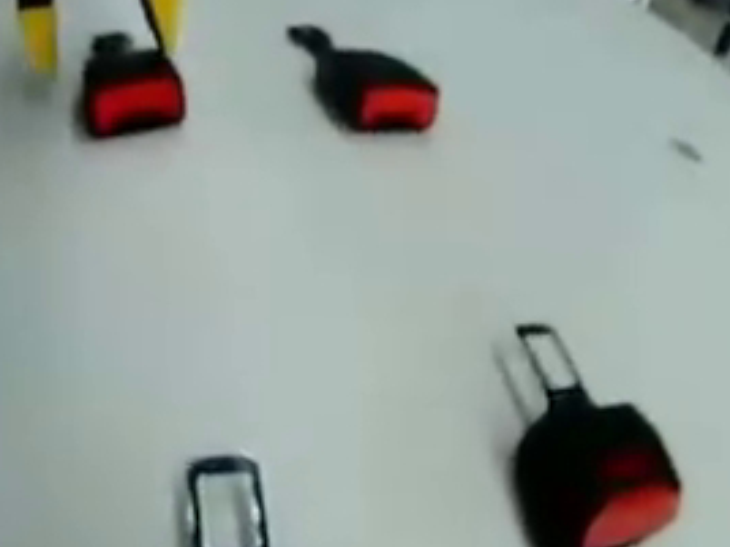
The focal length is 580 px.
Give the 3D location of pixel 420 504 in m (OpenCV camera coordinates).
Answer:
(0.019, 0.068, 0.164)

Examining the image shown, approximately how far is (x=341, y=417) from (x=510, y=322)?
0.286 feet

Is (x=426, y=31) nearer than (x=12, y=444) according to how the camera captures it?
No

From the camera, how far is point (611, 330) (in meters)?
0.24

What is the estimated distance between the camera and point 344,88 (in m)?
0.30

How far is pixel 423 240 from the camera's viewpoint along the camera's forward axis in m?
0.25

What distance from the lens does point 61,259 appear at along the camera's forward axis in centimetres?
20.5

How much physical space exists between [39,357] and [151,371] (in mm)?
40

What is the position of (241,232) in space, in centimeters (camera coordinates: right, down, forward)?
(-4.9, -1.7, 23.2)

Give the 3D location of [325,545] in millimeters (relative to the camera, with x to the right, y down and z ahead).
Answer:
(-9, 76, 149)

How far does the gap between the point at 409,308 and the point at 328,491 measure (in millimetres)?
83

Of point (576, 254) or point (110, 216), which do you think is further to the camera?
point (576, 254)

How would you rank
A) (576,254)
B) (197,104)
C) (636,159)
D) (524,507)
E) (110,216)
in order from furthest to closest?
1. (636,159)
2. (197,104)
3. (576,254)
4. (110,216)
5. (524,507)

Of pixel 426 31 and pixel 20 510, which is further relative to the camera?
pixel 426 31

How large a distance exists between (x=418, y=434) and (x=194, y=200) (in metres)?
0.14

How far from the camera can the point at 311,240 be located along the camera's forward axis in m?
0.24

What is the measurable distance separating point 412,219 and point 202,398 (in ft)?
0.43

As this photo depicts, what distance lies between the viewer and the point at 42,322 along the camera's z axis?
7.16 inches

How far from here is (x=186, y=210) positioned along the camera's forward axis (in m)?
0.24

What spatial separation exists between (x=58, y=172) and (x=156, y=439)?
0.508 ft

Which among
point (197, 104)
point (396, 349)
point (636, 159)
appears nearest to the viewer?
point (396, 349)

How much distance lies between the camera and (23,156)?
0.827 ft

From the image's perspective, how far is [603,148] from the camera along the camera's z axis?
37.9cm
